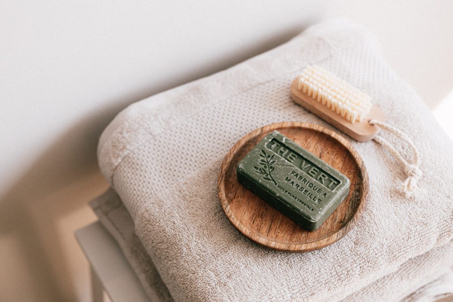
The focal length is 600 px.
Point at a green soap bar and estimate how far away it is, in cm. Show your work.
Pixel: (293, 181)
Edges: (247, 153), (337, 206)
Span in the image = √((337 - 247)² + (206 - 153)²) = 104 px
Physical span ≈ 8.1 cm
Depth = focal length × physical span / span in the image = 600 × 8.1 / 104 = 46.7 cm
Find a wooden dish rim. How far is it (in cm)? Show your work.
Pixel: (289, 245)
Edges: (218, 182), (366, 199)
Span in the image = √((366 - 218)² + (199 - 182)²) = 149 px
Physical span ≈ 11.8 cm
Depth = focal length × physical span / span in the image = 600 × 11.8 / 149 = 47.5 cm
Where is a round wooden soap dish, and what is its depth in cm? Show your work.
Pixel: (273, 219)
Edges: (224, 210), (365, 172)
Span in the image = √((365 - 224)² + (210 - 172)²) = 146 px
Physical span ≈ 11.6 cm
Depth = focal length × physical span / span in the image = 600 × 11.6 / 146 = 47.7 cm
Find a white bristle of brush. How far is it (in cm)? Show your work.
Pixel: (335, 93)
Edges: (300, 73), (367, 113)
Span in the image = √((367 - 300)² + (113 - 73)²) = 78 px
Physical span ≈ 6.8 cm
Depth = focal length × physical span / span in the image = 600 × 6.8 / 78 = 52.3 cm
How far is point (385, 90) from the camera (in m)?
0.544
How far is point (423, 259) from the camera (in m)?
0.505
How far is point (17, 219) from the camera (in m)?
0.612
